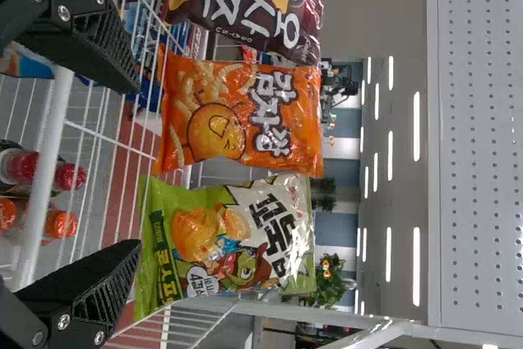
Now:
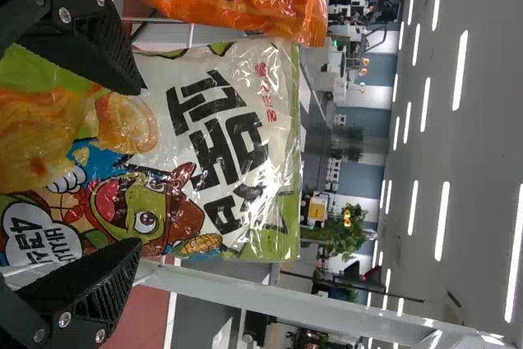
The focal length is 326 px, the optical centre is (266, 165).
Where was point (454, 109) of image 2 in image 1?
[415, 159]
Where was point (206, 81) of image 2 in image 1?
[267, 199]
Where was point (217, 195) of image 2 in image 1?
[277, 257]
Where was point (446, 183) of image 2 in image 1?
[416, 229]
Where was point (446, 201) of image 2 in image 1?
[417, 246]
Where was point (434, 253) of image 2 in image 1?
[412, 296]
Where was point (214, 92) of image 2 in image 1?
[272, 205]
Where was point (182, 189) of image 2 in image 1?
[262, 255]
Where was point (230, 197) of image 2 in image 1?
[283, 258]
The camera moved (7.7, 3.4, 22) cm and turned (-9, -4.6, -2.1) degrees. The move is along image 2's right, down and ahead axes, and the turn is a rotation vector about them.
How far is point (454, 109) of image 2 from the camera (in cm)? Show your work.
Same point in image 1: (415, 159)
Lens distortion: small
Without the rotation = (415, 159) rotated by (9, 4.6, 2.1) degrees = (452, 112)
Shift in y = 112 - 109 = 3 px, too small to triangulate
Estimated depth ≈ 461.2 cm
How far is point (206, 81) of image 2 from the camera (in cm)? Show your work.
Same point in image 1: (267, 199)
Lens distortion: small
Without the rotation = (267, 199) rotated by (9, 4.6, 2.1) degrees = (293, 148)
Shift in x = 293 - 206 = 87 px
Pixels from centre = 293 - 266 = 27 px
Depth = (focal length · move right - pixels from centre · move ahead) / shift = (326 · 7.7 - 27 · 22) / 87 = (2510.2 - 594) / 87 = 1916.2 / 87 = 22.0 cm
